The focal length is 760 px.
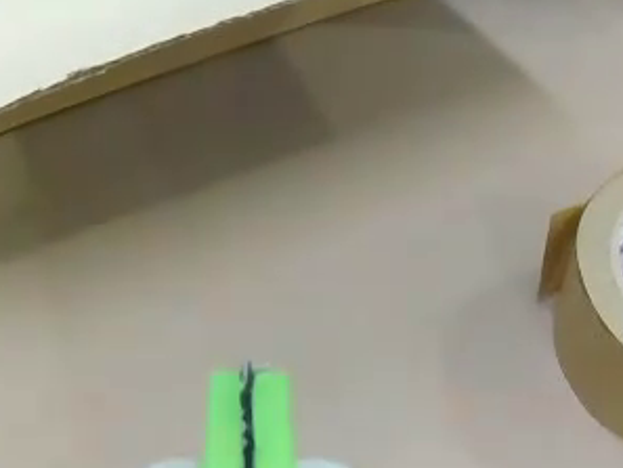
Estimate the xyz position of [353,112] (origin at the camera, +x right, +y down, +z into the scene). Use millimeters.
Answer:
(24, -66, 405)

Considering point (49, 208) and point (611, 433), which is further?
point (49, 208)

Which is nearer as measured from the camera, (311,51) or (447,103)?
(447,103)

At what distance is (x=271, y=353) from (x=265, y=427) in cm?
18.1

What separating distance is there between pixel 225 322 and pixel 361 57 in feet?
0.64

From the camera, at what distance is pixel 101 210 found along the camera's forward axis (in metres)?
0.37

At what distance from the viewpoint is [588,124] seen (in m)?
0.38

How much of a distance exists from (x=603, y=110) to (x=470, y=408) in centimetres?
19.7

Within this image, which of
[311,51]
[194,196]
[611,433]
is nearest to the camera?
[611,433]

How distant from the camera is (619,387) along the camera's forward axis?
25.3 centimetres

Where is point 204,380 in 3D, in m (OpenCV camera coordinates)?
(-0.043, 0.061, 0.302)

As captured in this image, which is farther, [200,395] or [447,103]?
[447,103]

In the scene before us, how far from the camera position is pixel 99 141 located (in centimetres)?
41.0

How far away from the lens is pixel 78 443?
0.28 m

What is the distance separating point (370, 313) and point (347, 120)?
0.415 ft

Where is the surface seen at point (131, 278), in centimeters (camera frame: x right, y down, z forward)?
(-8.4, 2.1, 34.2)

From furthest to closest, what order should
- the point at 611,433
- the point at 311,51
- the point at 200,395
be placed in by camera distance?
the point at 311,51 → the point at 200,395 → the point at 611,433

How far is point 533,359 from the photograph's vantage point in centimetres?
29.5

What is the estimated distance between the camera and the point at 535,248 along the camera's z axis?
1.092 feet

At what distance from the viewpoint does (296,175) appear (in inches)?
14.83

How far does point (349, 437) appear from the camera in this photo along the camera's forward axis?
28.0cm

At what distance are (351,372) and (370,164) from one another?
0.394 feet

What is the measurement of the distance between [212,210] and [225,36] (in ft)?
0.45
